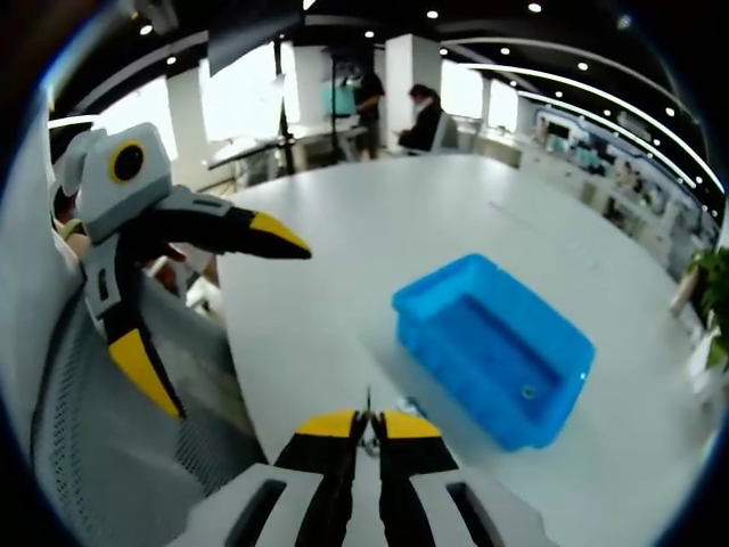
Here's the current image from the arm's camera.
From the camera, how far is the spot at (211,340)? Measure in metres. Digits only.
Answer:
0.214
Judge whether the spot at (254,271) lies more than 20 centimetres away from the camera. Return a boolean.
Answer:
true
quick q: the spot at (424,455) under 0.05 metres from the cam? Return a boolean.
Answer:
false
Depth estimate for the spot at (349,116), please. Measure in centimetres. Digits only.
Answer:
156.7
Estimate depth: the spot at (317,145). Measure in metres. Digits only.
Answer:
2.318
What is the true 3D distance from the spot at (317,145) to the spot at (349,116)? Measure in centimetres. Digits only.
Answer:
89.2
